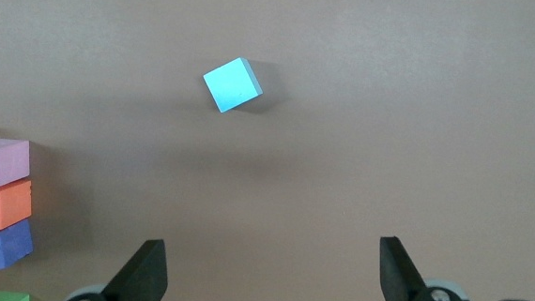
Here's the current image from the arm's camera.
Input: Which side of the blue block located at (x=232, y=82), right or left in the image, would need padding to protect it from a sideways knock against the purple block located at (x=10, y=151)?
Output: left
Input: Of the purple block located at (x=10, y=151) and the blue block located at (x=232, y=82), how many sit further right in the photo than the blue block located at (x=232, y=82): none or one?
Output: none
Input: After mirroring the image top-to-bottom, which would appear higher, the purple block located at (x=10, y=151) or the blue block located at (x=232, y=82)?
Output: the purple block
